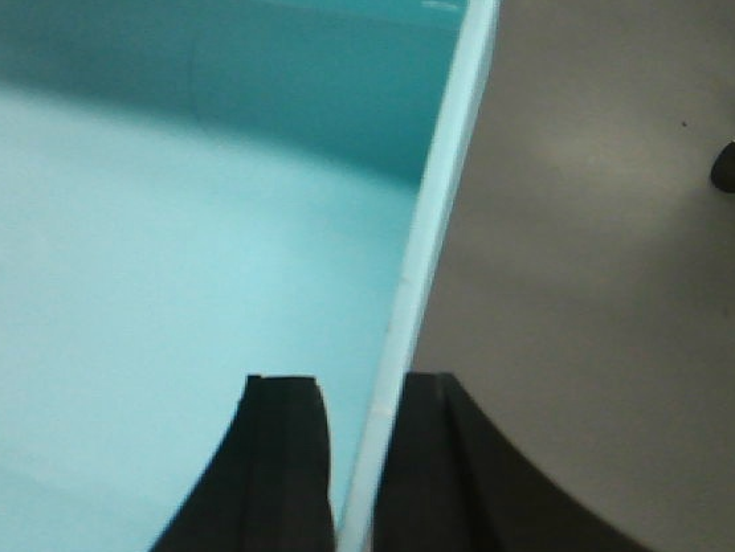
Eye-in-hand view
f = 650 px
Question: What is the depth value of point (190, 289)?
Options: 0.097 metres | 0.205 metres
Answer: 0.205 metres

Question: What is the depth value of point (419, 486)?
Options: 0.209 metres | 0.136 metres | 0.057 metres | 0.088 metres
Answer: 0.088 metres

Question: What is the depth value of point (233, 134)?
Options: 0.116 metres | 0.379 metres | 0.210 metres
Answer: 0.210 metres

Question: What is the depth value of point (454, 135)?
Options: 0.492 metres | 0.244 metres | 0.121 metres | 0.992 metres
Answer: 0.121 metres

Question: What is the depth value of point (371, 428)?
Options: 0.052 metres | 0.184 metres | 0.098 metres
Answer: 0.098 metres

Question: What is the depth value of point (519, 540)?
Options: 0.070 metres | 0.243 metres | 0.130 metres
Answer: 0.070 metres

